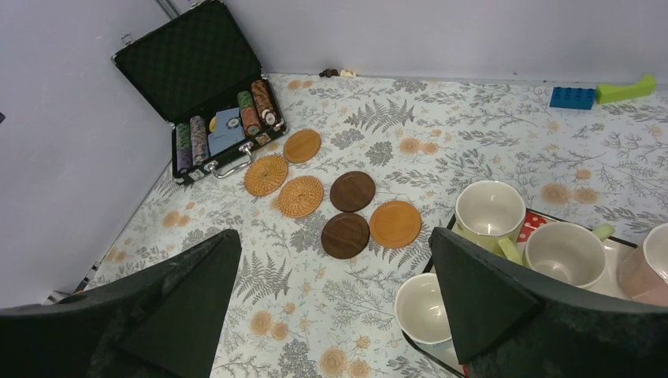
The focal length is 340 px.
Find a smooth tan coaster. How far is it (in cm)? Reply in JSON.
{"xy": [395, 224], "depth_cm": 58.7}
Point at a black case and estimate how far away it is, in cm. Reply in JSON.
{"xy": [188, 64], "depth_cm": 84.3}
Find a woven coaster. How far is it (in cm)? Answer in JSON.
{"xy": [265, 176], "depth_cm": 75.0}
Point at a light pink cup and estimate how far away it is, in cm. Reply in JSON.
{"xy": [643, 268], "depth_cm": 35.7}
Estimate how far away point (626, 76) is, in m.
0.584
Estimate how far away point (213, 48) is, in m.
0.831
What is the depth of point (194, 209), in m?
0.776
